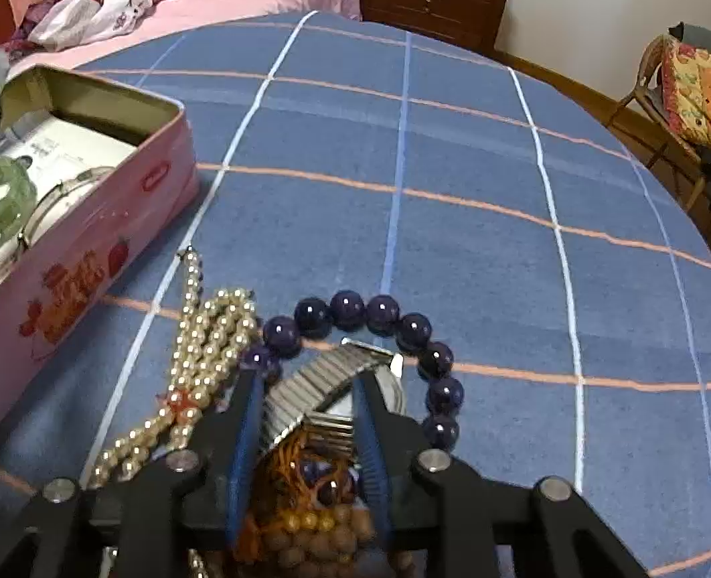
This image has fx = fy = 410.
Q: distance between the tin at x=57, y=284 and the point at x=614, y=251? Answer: That's roughly 27.5 cm.
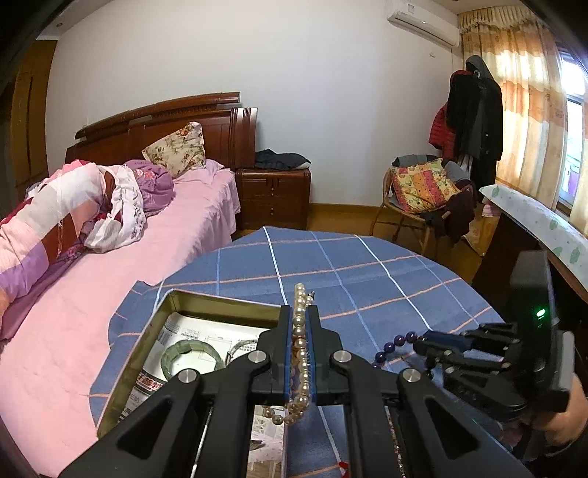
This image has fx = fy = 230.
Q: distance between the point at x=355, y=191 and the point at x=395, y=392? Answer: That's roughly 221.1 cm.
